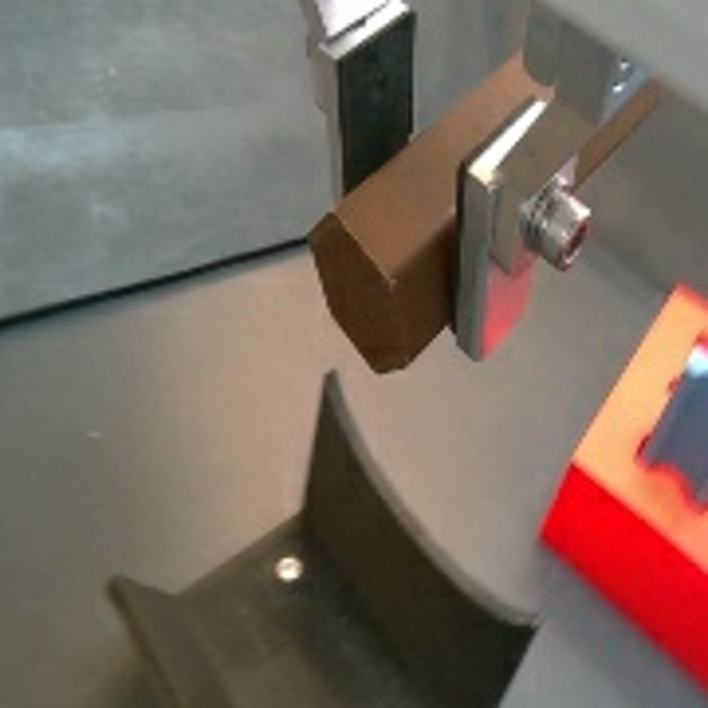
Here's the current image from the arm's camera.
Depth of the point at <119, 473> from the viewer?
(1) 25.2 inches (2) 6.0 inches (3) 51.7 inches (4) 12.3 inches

4

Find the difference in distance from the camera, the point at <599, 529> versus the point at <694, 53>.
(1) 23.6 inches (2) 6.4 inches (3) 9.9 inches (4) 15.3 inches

3

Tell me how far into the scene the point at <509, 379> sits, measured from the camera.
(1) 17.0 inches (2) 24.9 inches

1

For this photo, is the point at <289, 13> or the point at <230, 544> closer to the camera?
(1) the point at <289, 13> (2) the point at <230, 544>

2

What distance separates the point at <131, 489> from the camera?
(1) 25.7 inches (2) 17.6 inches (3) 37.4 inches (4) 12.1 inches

4

